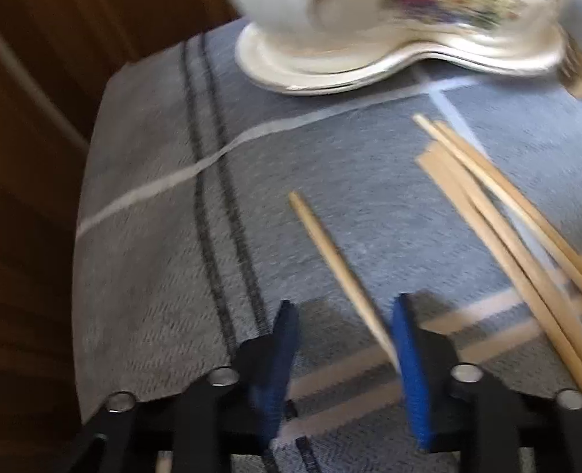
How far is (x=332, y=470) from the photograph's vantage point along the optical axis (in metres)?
0.11

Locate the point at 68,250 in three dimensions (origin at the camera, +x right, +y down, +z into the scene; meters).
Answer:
(-0.268, 0.019, 0.362)

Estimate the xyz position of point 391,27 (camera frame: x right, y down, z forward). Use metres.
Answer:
(0.042, -0.092, 0.131)

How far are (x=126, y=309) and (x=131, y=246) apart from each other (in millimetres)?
31

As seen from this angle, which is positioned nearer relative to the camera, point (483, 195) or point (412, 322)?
point (412, 322)

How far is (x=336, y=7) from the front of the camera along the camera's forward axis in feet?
0.37

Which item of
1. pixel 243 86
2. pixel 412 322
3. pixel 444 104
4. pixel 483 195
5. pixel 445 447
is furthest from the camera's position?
pixel 243 86

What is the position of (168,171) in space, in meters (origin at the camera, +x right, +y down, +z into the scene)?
(-0.065, -0.033, 0.175)

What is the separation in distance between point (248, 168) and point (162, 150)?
0.06 m

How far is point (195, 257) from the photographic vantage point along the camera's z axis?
151 millimetres

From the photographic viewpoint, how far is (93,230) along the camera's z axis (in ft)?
0.56

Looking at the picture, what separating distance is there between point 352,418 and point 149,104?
0.21m

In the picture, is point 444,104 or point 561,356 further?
point 444,104

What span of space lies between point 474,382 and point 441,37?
15.2 centimetres

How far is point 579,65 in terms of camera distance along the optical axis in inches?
5.26

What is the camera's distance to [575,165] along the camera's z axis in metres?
0.13

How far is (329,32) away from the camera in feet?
0.42

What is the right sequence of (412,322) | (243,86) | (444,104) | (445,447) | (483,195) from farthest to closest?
(243,86) > (444,104) > (483,195) > (412,322) > (445,447)

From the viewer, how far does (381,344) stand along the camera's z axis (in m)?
0.12

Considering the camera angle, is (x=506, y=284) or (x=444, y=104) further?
(x=444, y=104)

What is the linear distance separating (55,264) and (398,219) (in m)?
0.36

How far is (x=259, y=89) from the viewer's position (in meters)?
0.18

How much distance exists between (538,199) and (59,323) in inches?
15.72
